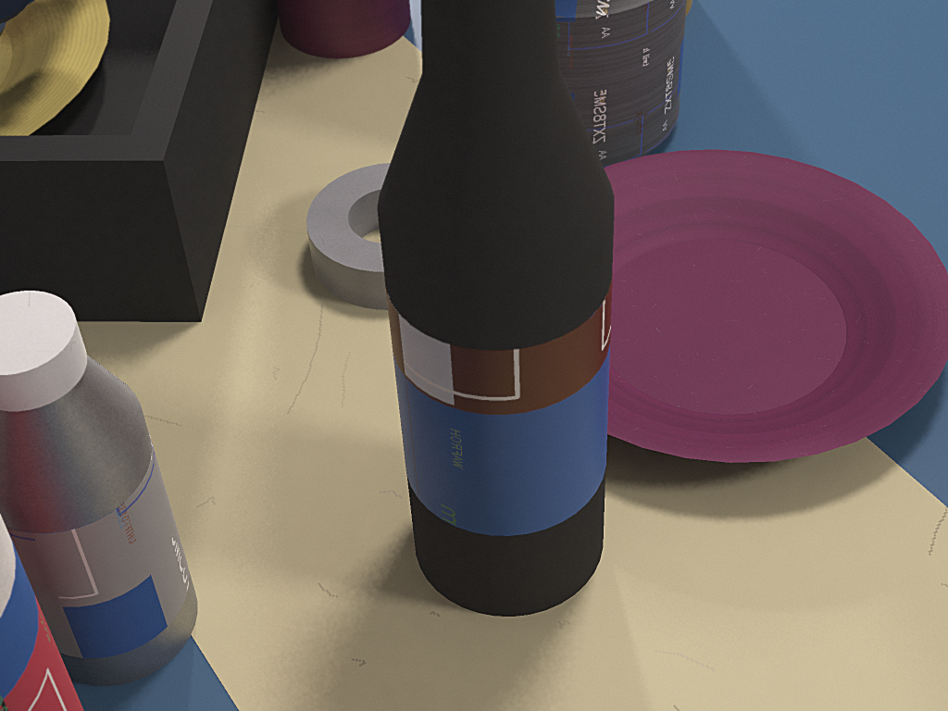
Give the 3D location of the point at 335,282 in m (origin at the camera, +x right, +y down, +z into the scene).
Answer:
(-0.051, -0.027, 0.555)

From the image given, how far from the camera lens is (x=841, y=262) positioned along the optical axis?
1.807 feet

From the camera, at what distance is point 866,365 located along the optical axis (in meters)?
0.513

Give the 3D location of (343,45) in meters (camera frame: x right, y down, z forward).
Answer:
(-0.058, -0.137, 0.665)

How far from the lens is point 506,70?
0.334m

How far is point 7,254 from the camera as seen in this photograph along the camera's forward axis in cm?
53.5

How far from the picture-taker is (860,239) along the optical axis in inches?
21.72

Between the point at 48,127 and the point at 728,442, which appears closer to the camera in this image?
the point at 728,442

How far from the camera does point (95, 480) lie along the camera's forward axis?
0.388 metres

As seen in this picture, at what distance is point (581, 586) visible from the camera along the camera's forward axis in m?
0.464

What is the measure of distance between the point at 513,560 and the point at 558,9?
0.216 meters

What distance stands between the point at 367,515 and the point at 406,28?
11.00 inches

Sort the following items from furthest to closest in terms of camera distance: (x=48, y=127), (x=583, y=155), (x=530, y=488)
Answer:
1. (x=48, y=127)
2. (x=530, y=488)
3. (x=583, y=155)

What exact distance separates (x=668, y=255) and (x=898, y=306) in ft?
0.283

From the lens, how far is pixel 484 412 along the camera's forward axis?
0.393 metres

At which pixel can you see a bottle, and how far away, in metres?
(87, 501), 0.390 metres

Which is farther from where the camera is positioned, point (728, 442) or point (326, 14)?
point (326, 14)

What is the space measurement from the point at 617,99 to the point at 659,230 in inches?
2.10
